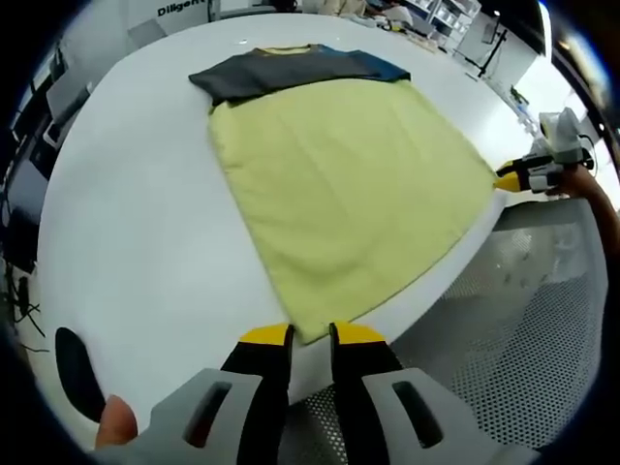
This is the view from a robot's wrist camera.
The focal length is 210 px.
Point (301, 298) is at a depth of 12.9 cm.
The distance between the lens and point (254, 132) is 17.4 cm.
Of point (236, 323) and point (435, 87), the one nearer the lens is point (236, 323).
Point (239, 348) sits 7.8 cm from the camera.
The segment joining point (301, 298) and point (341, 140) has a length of 14.8 cm.
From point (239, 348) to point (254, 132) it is 17.7 cm.
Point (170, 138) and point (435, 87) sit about 53.1 cm from each other.
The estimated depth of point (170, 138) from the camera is 16.1 cm.
